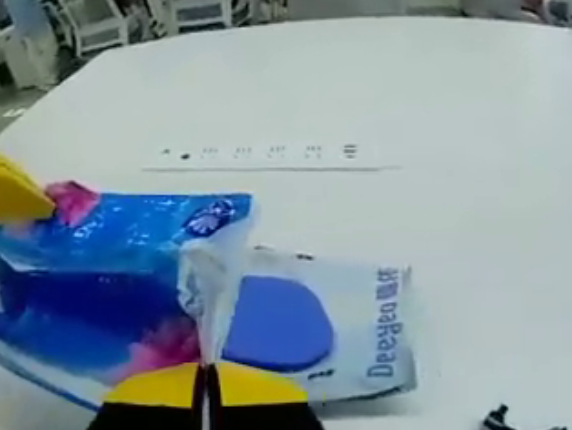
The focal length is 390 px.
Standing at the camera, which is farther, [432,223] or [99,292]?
[432,223]

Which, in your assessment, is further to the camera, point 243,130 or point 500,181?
point 243,130

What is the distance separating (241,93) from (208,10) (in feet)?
6.983

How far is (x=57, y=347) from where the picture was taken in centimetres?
14.1

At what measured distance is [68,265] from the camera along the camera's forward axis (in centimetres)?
14.3

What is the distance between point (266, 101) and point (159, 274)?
1.490 feet

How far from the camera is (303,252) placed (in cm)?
32.5

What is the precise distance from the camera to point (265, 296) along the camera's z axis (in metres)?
0.275

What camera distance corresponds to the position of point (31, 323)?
0.475 ft

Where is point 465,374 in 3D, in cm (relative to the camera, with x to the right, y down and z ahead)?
(12.7, 10.7, 22.5)

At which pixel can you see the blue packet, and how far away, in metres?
(86, 294), 0.139 metres

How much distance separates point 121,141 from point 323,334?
42.2 centimetres

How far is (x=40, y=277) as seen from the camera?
14.3 cm

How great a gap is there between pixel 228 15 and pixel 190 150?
2205 mm

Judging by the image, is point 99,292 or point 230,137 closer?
point 99,292

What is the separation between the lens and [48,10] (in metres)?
2.628

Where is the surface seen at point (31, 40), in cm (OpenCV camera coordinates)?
(-227.5, -162.4, 269.6)

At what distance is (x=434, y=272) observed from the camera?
29.1cm
